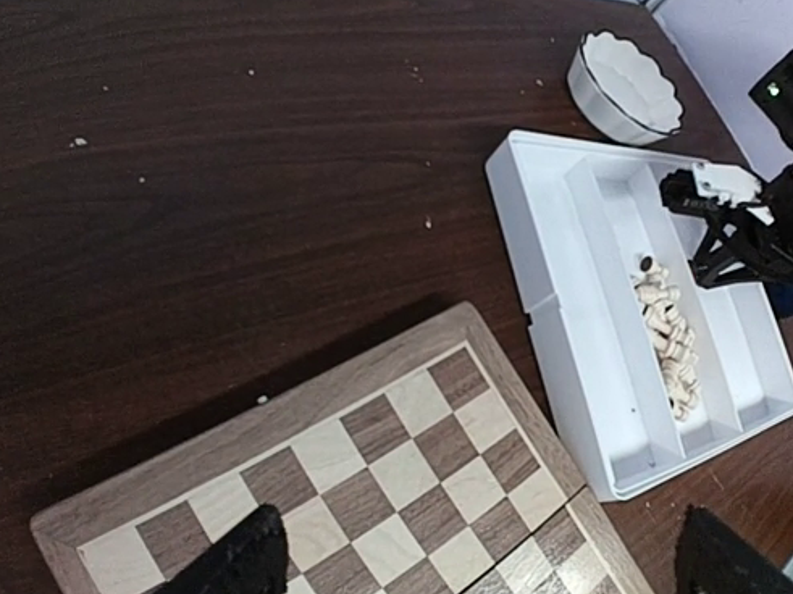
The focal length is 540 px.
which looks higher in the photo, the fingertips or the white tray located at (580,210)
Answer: the white tray located at (580,210)
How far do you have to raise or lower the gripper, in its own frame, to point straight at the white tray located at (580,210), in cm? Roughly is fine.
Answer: 6 cm down
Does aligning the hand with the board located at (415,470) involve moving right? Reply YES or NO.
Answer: NO
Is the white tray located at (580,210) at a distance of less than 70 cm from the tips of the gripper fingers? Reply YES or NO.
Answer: YES
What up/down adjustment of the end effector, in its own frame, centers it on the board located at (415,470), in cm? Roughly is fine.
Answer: 13 cm down
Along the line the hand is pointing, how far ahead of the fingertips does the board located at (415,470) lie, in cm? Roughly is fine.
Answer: 14 cm
